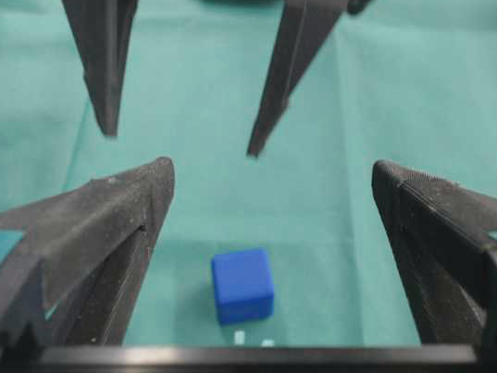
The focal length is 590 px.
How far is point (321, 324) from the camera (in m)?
0.42
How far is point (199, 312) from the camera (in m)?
0.42
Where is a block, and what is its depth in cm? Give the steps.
Position in the image: (242, 285)
Endpoints: (238, 251), (248, 321)
Apparent size = √((248 − 238)² + (321 − 251)²) = 71 px
Physical size ≈ 5.0 cm
Depth = focal length × physical size / apparent size = 590 × 5.0 / 71 = 41.5 cm
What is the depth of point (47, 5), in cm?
61.6
